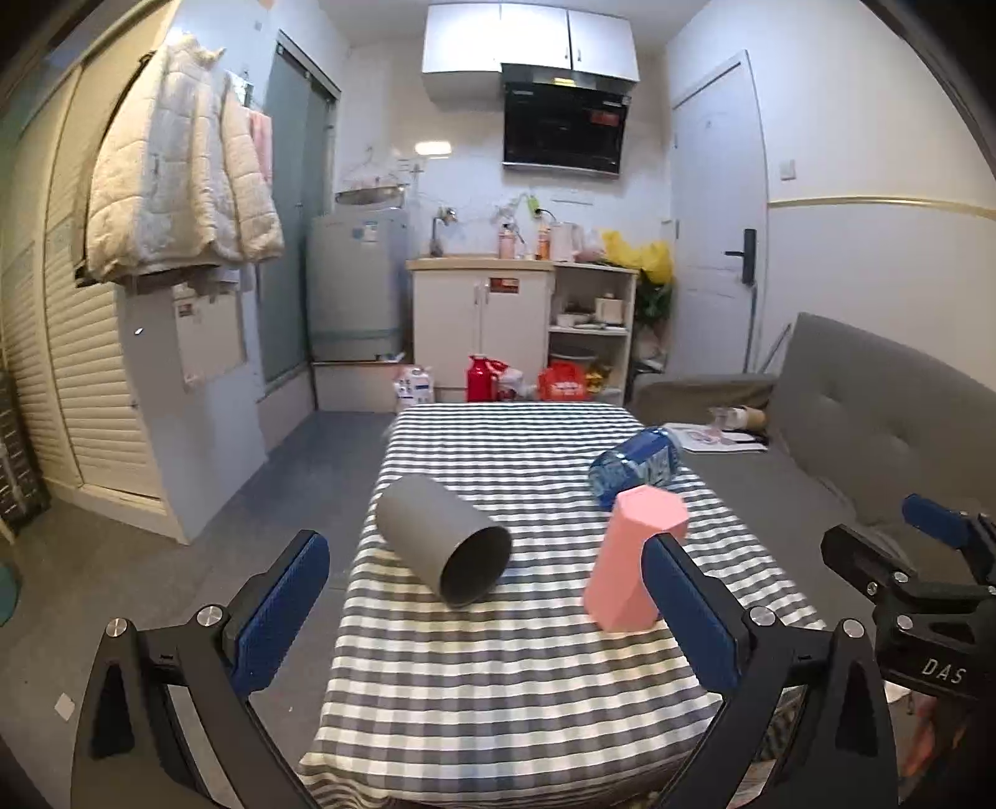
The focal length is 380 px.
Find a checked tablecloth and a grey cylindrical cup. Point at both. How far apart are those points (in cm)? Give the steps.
Checked tablecloth: pixel (530, 654), depth: about 22.8 cm
Grey cylindrical cup: pixel (441, 546), depth: about 24.7 cm
Gap in the image plane: about 9.6 cm
Depth gap = 24.7 - 22.8 = 1.9 cm
Total distance = sqrt(gap in the image plane^2 + depth gap^2) = sqrt(9.6^2 + 1.9^2) = 9.8 cm
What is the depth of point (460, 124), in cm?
184.3
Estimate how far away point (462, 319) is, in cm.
195.0
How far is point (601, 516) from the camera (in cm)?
37.6
